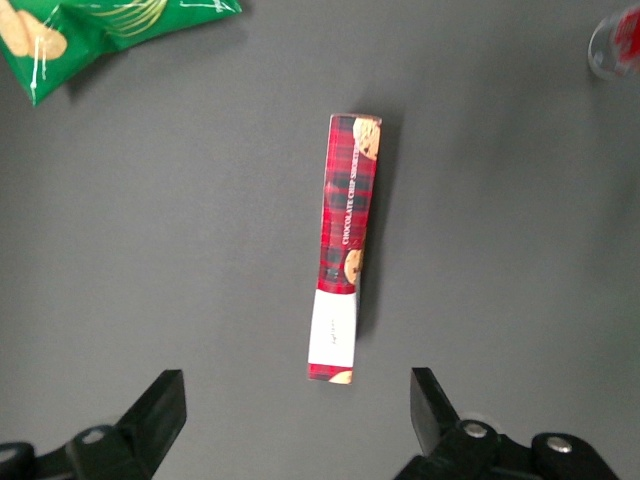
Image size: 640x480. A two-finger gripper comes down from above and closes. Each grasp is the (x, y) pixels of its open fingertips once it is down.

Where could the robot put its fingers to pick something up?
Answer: [[309, 250], [373, 256]]

